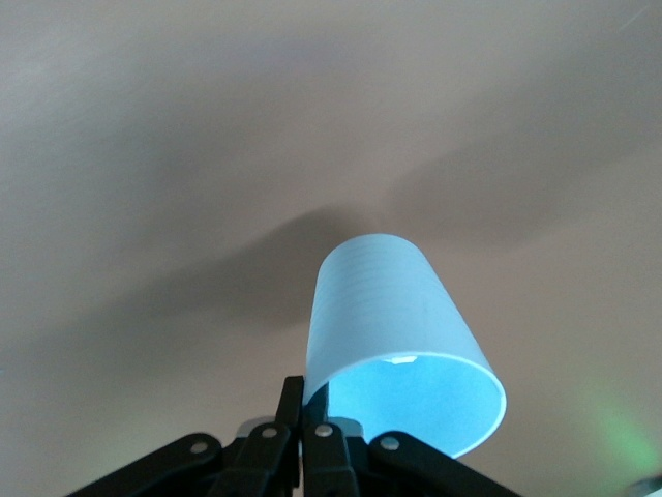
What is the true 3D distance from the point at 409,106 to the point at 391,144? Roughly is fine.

24 mm.

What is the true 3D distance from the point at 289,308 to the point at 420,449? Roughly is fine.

205 mm.

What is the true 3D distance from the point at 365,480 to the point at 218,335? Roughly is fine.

229 mm.

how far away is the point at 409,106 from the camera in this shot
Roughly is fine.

224 mm.

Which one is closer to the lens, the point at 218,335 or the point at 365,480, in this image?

The point at 365,480.

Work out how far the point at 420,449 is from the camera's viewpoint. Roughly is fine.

105 mm.

